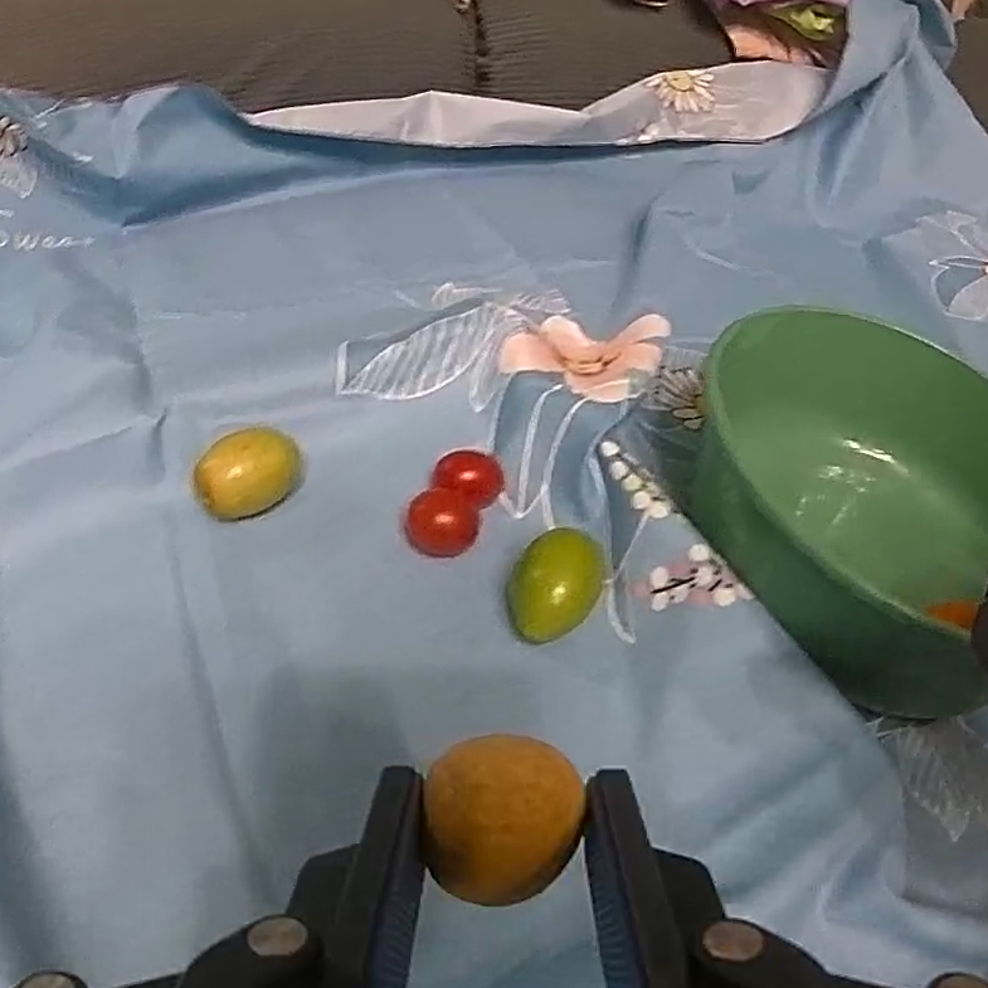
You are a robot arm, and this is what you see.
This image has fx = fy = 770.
If a lamp at the camera lit two equally pale objects, which would get less light, the green fruit at (556, 579) or the yellow-green fruit at (507, 801)?
the green fruit
Switching sharp focus from the yellow-green fruit at (507, 801) to the green fruit at (556, 579), should the focus distance move farther or nearer?
farther
Measuring sideways from the green bowl at (864, 482), which edge of the frame, left or right, could a ruler reach only in the longest distance?
left
If the gripper ignored the item closer to the image's bottom edge, which of the tomato at (444, 522) or the yellow-green fruit at (507, 801) would it pick?
the tomato
